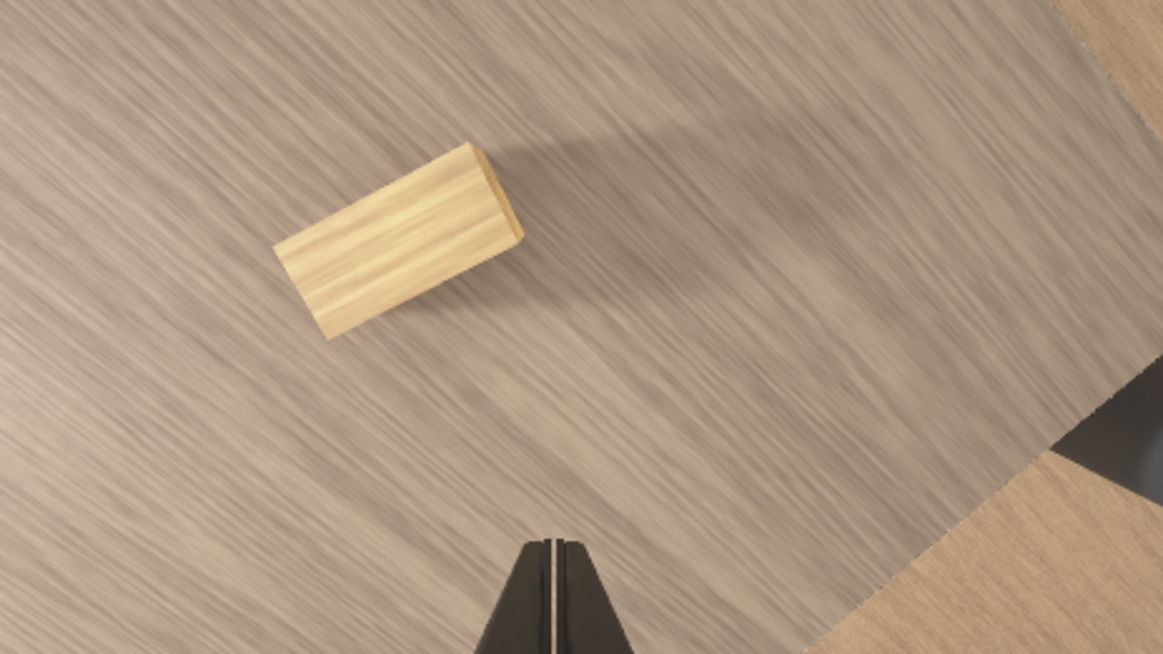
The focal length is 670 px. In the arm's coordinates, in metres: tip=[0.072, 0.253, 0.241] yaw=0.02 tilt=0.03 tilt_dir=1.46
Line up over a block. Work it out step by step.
Block: pixel (399, 241)
Where the gripper would land: (552, 334)
Error right in the picture ≈ -0.052 m
Error up in the picture ≈ 0.043 m
Picture right, in the arm's axes = (cos(yaw), sin(yaw)) = (cos(0.02), sin(0.02)) = (1.000, 0.020)
Picture up, in the arm's axes = (-sin(yaw), cos(yaw)) = (-0.020, 1.000)
Move = error right · picture right + error up · picture up = -0.052 · (1.000, 0.020) + 0.043 · (-0.020, 1.000) = (-0.053, 0.042) m
Target = tip + move = (0.072, 0.253) + (-0.053, 0.042) = (0.019, 0.295) m
Distance to move = √((-0.053)² + 0.042²) = 0.068 m
Lined up before the move (within 0.02 m)? 0.068 ≥ 0.02, so no
